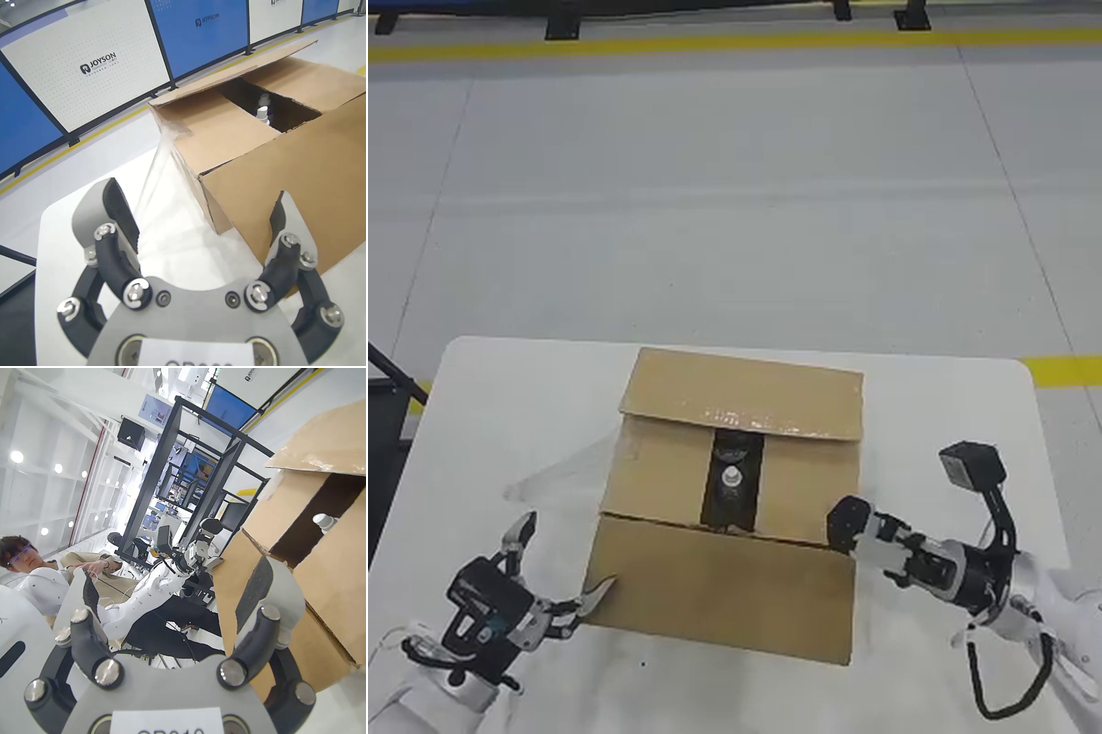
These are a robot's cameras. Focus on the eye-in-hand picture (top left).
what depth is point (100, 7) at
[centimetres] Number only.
152.3

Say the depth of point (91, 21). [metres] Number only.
1.555

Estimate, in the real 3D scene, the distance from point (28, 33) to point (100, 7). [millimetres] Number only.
700

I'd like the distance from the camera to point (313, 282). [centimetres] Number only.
7.0

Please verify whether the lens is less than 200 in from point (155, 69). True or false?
true

